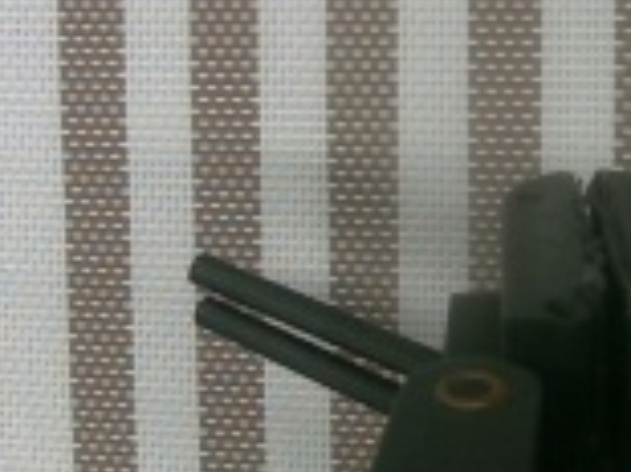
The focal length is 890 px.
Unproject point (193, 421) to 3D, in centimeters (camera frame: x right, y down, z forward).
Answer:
(-1.9, 3.1, 15.7)

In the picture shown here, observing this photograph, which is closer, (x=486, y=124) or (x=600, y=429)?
(x=600, y=429)

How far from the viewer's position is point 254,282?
0.143m

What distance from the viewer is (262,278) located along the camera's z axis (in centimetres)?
14.3

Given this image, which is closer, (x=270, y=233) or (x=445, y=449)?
(x=445, y=449)

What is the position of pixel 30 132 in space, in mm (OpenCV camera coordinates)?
(-46, -18, 159)

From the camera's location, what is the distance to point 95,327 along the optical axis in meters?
0.160

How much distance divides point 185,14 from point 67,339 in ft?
0.191

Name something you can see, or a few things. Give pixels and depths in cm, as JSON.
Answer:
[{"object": "black chopsticks", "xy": [307, 323], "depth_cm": 13.7}]

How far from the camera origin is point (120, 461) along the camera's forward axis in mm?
162

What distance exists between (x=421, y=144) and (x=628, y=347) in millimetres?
69

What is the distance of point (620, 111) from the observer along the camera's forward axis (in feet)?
0.421

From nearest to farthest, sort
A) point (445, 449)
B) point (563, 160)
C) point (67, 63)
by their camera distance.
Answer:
point (445, 449)
point (563, 160)
point (67, 63)

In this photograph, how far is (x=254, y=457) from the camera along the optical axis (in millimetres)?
154

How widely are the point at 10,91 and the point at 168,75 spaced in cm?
2.8

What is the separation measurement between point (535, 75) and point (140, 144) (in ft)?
0.215

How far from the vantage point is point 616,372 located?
3.04 inches

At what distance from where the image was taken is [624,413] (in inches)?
2.95
